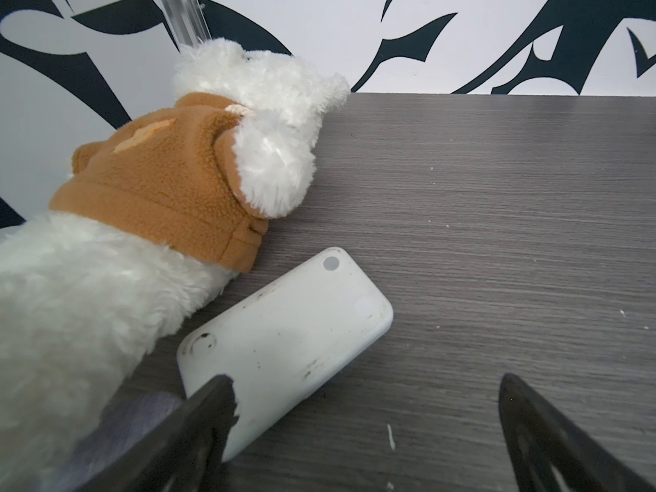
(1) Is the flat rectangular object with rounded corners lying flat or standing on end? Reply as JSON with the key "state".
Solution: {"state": "lying flat"}
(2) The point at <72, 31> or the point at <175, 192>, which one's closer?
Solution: the point at <175, 192>
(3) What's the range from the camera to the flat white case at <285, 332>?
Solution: 16 centimeters
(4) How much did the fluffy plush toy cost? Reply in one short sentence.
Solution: The photo can't show what the plush toy cost.
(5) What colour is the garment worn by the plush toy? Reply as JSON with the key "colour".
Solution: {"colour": "brown"}
